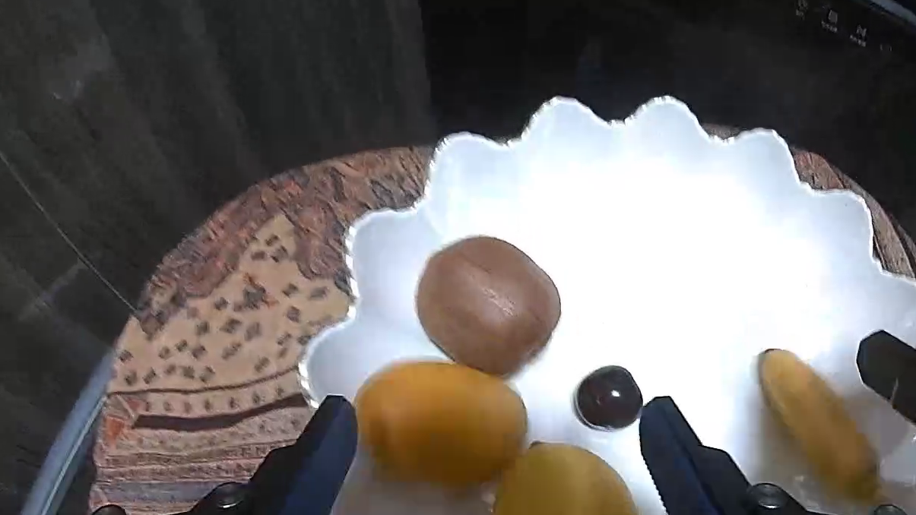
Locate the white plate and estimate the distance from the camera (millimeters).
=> 656,191, 244 mm
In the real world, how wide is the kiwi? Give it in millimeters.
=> Something like 62 mm.
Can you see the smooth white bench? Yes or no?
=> No.
